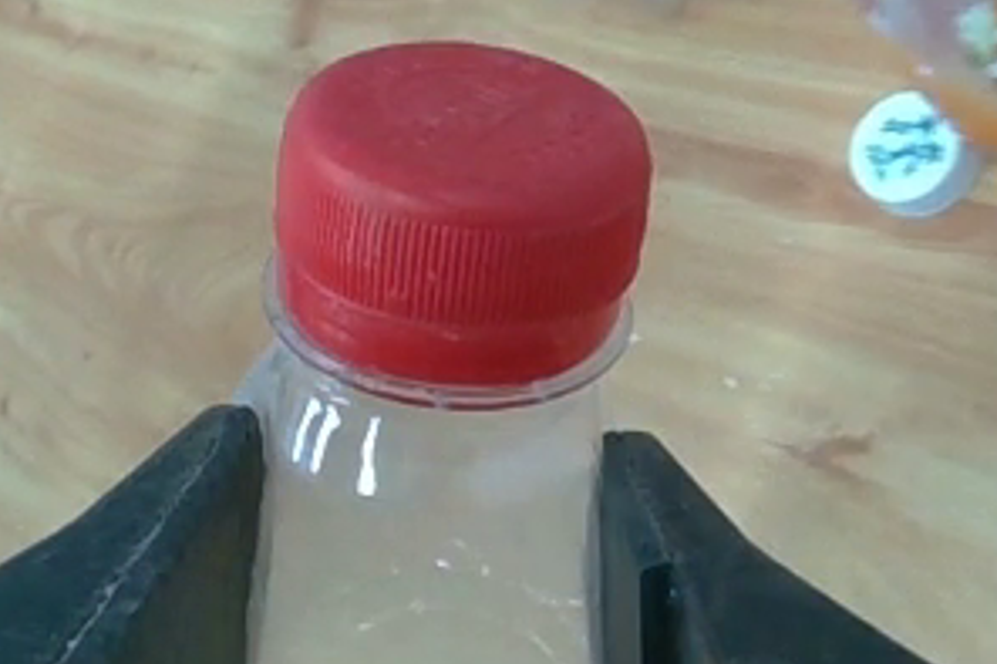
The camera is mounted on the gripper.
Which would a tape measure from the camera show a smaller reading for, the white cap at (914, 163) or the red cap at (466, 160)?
the red cap
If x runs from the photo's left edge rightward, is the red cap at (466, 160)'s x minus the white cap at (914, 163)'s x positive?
no
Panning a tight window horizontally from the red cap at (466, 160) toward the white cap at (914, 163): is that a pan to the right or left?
right
